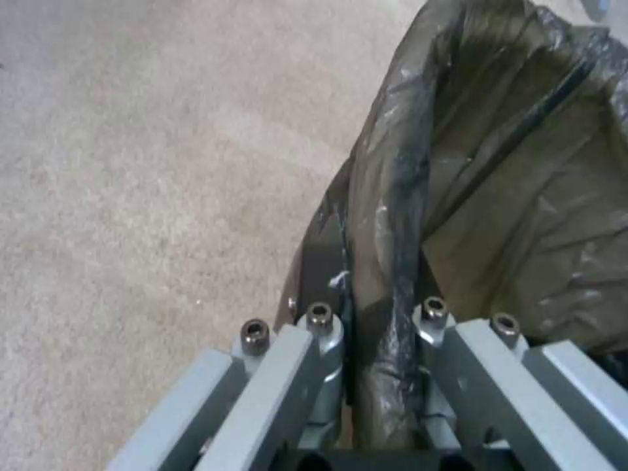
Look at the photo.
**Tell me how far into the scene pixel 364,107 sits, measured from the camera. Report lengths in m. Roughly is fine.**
0.53 m.

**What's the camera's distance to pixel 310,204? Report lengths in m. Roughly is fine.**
0.42 m.

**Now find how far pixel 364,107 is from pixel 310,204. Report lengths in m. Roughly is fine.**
0.19 m.

